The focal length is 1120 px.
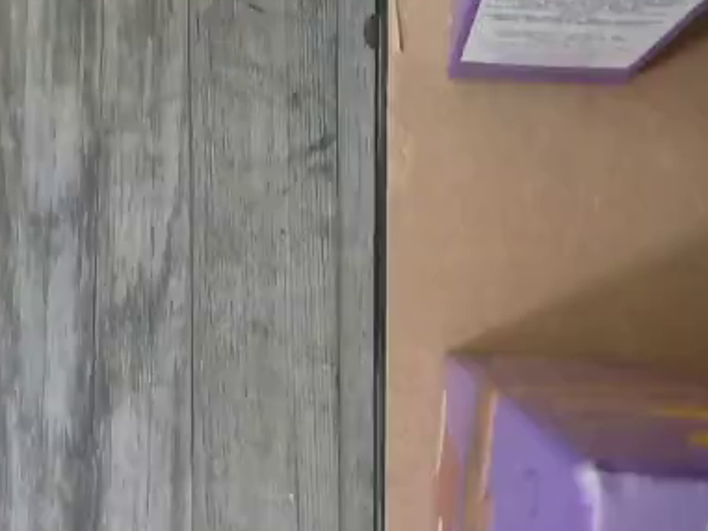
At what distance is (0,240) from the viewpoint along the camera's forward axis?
1.201 feet

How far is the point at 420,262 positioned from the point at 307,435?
0.308ft

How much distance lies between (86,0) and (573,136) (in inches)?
6.59

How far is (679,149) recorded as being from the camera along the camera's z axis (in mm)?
292

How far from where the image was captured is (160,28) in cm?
36.7

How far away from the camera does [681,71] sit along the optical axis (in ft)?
0.957

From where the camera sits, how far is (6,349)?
1.199ft

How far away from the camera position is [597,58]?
26.3 cm

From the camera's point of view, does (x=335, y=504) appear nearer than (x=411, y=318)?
No

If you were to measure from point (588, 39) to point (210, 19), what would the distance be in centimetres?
15.9

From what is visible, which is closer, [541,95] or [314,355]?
[541,95]

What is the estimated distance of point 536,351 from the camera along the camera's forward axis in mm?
292

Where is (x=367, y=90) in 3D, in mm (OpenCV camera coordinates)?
(4, -57, 366)

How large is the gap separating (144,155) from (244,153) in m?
0.032

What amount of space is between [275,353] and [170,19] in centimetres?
11.2

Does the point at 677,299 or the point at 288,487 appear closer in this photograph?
the point at 677,299

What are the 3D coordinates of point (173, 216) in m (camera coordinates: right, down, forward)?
(-0.058, -0.016, 0.366)

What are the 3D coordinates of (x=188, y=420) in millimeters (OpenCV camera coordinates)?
(-53, 50, 365)

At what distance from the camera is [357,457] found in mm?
364

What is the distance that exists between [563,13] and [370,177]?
0.149 m

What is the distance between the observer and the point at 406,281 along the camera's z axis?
0.972 ft
